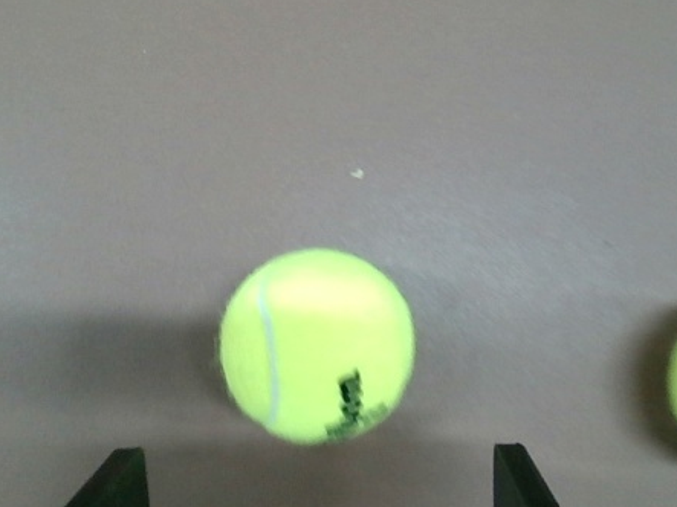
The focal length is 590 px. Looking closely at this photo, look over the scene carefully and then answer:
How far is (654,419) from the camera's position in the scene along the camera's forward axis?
0.771ft

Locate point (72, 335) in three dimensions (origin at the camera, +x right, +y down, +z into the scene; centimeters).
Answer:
(-10.7, 3.3, 24.1)

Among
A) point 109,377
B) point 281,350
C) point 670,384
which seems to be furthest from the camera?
point 109,377

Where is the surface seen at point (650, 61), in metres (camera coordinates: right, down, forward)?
(0.136, -0.084, 0.251)

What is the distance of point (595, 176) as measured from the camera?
0.25 meters

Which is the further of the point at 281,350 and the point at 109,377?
the point at 109,377

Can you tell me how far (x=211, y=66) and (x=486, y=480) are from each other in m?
0.20

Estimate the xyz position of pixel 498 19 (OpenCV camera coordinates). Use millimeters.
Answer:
(70, -102, 254)

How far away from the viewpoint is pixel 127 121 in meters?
0.25

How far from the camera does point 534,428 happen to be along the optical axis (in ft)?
0.77

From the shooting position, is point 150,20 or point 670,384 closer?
point 670,384

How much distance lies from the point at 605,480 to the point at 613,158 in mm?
133

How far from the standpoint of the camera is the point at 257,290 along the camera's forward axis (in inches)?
7.79

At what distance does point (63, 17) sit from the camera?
0.26 meters

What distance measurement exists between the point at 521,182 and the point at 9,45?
0.738 ft

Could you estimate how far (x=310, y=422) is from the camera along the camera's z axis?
0.622 feet

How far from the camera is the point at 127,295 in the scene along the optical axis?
0.797 ft

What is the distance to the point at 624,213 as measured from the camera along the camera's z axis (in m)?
0.24

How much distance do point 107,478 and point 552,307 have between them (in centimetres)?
17.8

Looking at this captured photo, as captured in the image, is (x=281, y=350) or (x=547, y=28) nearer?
(x=281, y=350)

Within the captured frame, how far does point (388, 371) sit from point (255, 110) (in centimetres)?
12.6

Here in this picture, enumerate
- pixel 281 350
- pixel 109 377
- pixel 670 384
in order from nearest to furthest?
pixel 281 350, pixel 670 384, pixel 109 377

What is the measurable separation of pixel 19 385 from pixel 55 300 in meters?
0.04
